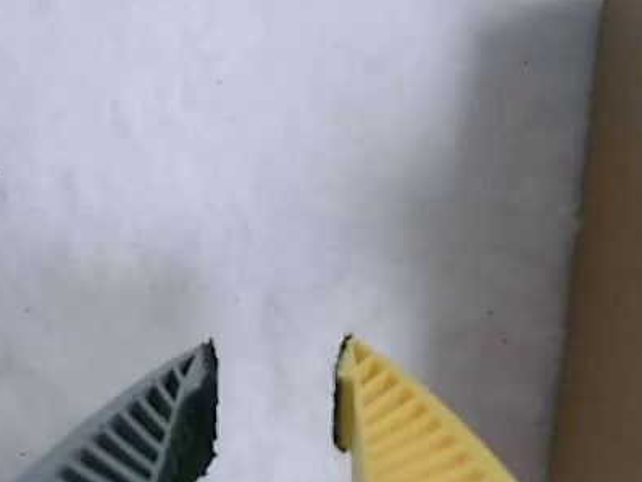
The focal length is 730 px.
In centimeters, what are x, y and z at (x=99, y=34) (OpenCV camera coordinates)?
(-5.8, -5.4, 19.0)

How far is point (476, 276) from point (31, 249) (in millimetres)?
108

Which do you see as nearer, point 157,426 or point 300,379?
point 157,426

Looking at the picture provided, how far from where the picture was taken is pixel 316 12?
19.5 cm

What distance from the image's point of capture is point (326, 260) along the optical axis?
0.580 ft

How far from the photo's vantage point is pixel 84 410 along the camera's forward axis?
16.3cm

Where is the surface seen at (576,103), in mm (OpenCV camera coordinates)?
(65, -35, 192)

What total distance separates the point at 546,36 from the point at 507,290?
70 millimetres

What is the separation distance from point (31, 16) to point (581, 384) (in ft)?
0.534

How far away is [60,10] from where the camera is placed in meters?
0.191

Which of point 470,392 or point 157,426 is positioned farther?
point 470,392

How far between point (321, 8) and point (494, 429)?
115 mm

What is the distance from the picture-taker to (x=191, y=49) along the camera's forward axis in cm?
19.0

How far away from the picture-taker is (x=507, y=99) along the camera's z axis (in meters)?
0.191

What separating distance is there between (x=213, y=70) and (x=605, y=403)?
12.1 cm

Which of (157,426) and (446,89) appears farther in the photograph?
(446,89)

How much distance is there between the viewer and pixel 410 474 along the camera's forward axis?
100mm

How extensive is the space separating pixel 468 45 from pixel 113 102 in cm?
9.3

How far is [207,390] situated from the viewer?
11.9 centimetres

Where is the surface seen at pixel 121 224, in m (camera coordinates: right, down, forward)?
(-0.049, -0.004, 0.176)

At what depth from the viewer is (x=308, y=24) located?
7.63 inches
